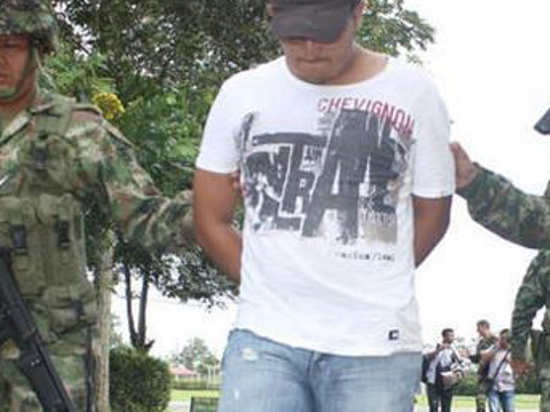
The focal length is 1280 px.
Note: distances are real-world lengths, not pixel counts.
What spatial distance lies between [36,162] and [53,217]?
0.20m

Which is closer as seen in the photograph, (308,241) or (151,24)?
(308,241)

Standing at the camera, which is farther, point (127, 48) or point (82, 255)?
point (127, 48)

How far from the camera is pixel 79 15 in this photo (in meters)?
15.6

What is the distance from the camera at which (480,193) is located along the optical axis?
3.87 m

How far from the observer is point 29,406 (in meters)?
4.30

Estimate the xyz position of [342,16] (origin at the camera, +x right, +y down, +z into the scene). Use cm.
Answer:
(17, -49, 331)

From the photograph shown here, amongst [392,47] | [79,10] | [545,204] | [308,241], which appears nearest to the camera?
[308,241]

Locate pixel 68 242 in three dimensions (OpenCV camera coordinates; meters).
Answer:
(-0.70, 0.13, 4.46)

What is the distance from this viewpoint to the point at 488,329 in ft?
66.2

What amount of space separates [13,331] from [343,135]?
149 cm

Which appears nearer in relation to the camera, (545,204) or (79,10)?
(545,204)

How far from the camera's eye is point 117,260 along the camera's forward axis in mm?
10824

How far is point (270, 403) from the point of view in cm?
310

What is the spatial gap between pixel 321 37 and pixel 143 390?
71.1 feet

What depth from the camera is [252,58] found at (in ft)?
64.6

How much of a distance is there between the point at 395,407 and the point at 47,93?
210 centimetres

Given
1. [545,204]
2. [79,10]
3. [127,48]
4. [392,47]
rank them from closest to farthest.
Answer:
[545,204] → [79,10] → [127,48] → [392,47]

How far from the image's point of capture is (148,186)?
14.8 feet

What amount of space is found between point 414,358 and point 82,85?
463cm

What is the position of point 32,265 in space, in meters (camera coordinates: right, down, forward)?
(-0.81, 0.20, 4.41)

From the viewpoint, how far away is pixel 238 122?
3.44 metres

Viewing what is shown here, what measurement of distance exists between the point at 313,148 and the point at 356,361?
56cm
